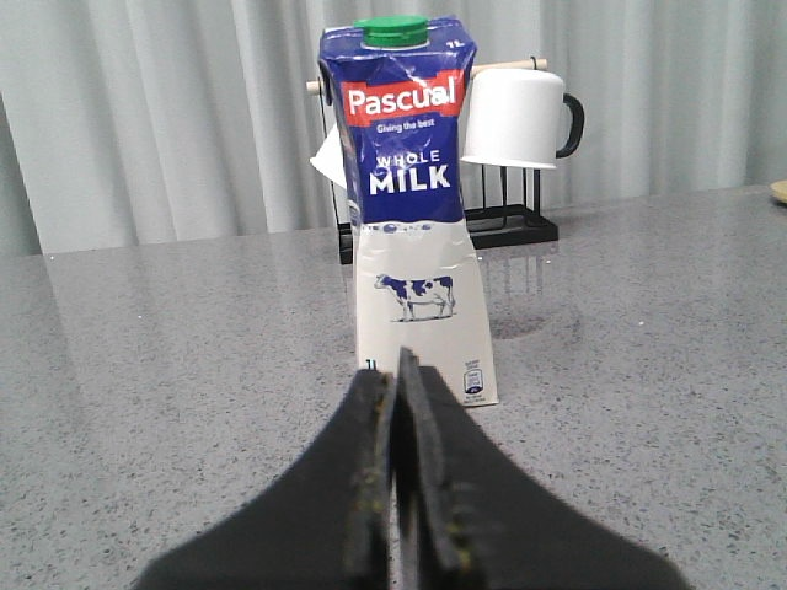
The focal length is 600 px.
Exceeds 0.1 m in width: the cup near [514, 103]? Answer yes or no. No
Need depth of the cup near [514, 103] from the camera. Looks like 0.542 m.
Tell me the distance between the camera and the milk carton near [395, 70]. Around 0.268 m.
